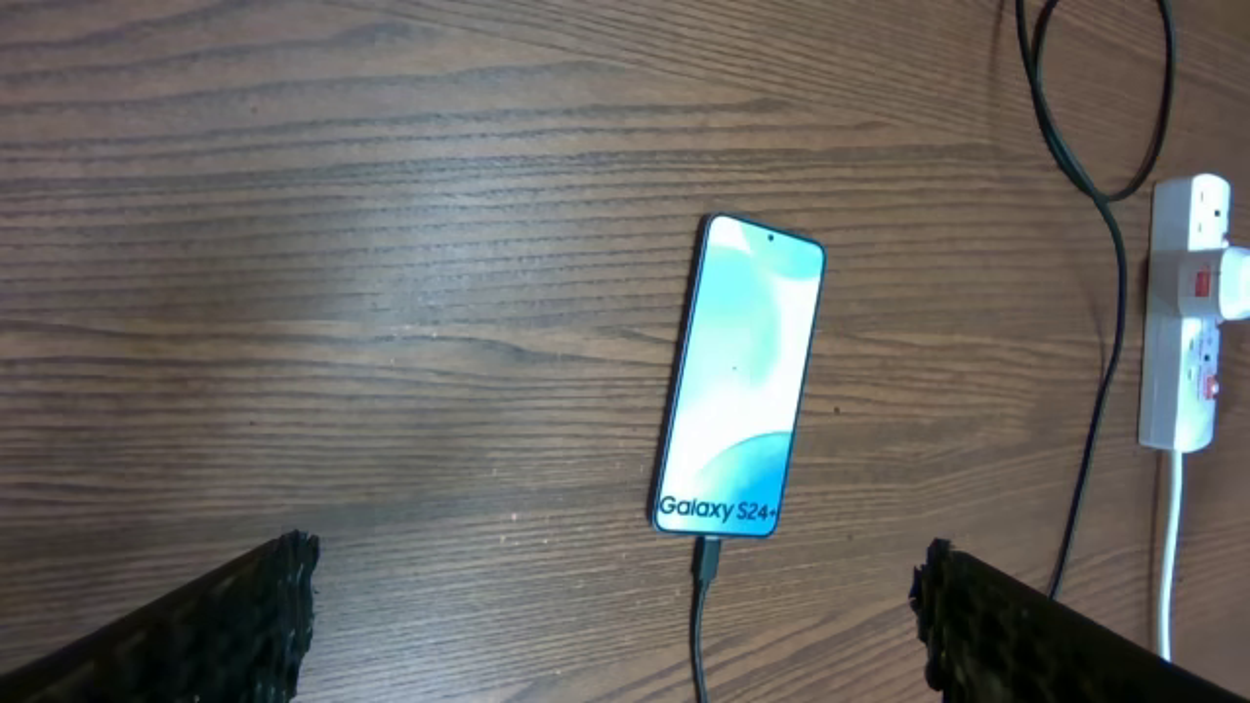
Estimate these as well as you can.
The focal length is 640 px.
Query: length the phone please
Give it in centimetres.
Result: 15.6 centimetres
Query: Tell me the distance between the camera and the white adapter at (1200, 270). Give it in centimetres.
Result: 44.1 centimetres
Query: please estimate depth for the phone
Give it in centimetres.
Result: 31.7 centimetres
